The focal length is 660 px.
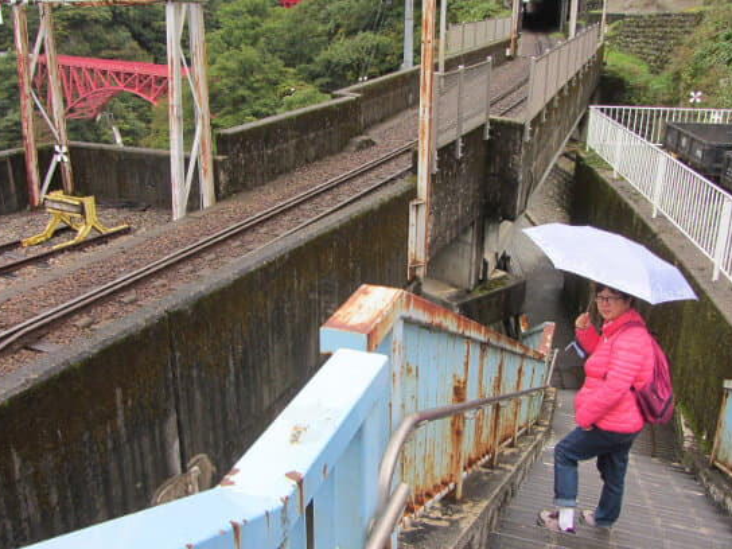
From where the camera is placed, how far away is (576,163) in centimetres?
1743

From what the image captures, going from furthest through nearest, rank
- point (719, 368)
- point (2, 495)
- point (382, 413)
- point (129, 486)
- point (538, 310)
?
point (538, 310), point (719, 368), point (129, 486), point (2, 495), point (382, 413)

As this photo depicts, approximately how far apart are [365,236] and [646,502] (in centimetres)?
467

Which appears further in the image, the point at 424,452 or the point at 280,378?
the point at 280,378

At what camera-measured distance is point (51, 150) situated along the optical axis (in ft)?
46.1

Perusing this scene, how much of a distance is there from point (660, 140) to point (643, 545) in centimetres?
1528

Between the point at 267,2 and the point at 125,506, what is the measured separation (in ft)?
180

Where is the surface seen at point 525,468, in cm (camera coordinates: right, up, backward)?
(134, -164, -558)

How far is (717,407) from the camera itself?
720 cm

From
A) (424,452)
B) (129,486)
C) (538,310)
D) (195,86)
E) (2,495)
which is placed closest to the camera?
(424,452)

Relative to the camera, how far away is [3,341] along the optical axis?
18.9 feet

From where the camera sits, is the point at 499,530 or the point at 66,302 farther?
the point at 66,302

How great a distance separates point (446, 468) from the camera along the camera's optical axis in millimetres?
3675

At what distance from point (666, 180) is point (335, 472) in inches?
423

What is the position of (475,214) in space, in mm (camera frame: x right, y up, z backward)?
(2146, 1172, -12942)

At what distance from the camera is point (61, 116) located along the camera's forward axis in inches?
540

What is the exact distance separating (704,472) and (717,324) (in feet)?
6.61

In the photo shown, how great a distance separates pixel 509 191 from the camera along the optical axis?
12.8 metres

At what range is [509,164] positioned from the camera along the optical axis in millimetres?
12586

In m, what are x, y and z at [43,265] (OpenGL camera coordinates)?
(-4.94, 0.14, -10.20)

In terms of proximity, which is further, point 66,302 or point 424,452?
point 66,302

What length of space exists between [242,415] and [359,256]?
2.98 m

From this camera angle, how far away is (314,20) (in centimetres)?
5019
